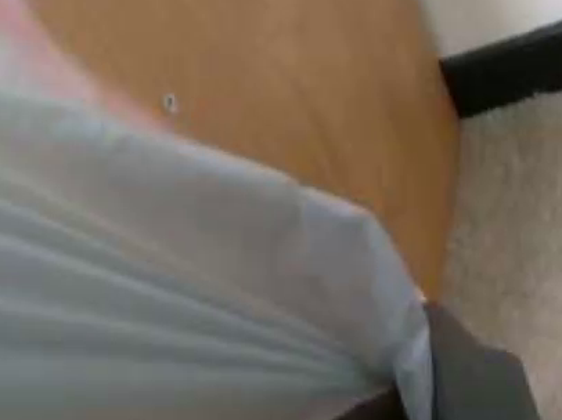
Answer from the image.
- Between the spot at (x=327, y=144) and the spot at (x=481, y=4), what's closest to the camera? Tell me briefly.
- Going with the spot at (x=327, y=144).
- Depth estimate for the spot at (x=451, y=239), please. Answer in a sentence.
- That's 0.538 meters.
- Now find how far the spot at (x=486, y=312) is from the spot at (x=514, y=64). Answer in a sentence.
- It comes to 0.175 meters.
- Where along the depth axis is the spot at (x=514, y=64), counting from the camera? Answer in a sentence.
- The camera is 0.557 meters from the spot at (x=514, y=64).
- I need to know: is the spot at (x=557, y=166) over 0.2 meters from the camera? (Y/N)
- Y
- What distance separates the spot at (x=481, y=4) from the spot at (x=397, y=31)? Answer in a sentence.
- They're about 0.081 meters apart.
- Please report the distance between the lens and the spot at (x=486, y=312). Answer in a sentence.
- It's 0.485 meters away.
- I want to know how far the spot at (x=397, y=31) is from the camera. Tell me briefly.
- 0.520 meters from the camera.
